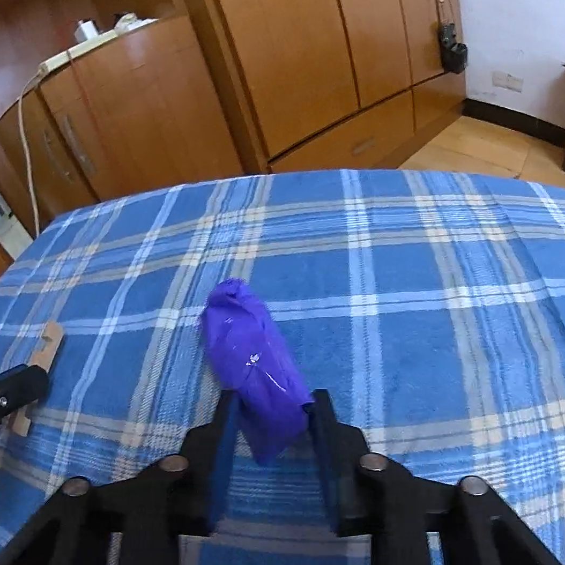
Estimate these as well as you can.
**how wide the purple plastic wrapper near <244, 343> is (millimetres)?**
29 mm.

